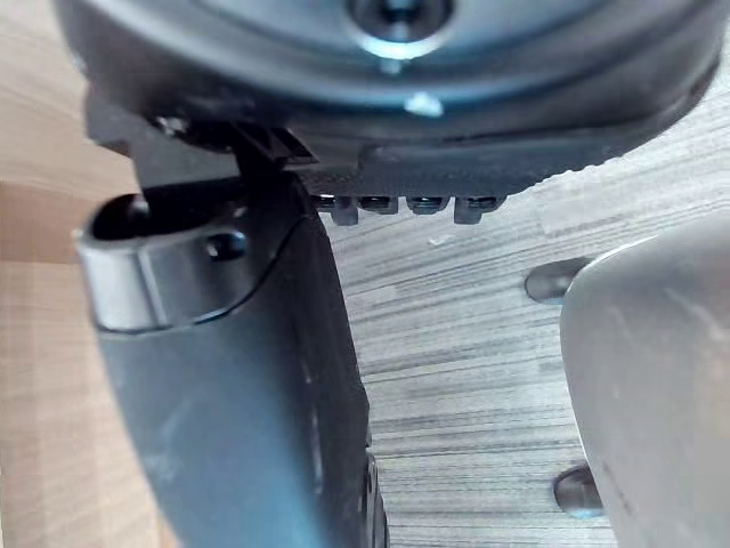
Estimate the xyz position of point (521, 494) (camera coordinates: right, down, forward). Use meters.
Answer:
(0.248, 0.357, 0.572)

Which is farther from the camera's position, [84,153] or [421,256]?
[421,256]

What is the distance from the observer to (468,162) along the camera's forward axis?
0.066m

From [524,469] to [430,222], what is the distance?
454mm

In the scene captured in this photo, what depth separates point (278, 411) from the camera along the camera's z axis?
5.3 centimetres

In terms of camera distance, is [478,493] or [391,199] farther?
[478,493]

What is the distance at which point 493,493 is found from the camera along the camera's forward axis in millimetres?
591

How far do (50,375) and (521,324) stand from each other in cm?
79.7

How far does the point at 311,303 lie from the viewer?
60 mm

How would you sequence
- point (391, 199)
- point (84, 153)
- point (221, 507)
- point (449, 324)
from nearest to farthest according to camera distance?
point (221, 507) → point (391, 199) → point (84, 153) → point (449, 324)

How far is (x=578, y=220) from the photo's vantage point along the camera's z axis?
0.544m

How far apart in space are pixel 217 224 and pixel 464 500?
71.6 cm

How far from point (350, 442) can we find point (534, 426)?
23.72 inches

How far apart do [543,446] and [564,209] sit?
384 mm

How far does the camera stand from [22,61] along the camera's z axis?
0.303 metres

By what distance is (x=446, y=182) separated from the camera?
79 mm

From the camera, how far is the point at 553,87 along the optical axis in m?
0.046

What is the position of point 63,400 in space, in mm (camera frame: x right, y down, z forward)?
(-531, 208, 590)

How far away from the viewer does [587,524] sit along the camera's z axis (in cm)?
52.9

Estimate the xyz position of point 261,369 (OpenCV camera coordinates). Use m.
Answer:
(-0.016, 0.013, 0.051)

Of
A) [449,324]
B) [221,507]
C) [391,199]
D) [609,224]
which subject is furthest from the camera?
[449,324]

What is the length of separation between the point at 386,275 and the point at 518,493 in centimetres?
43.9
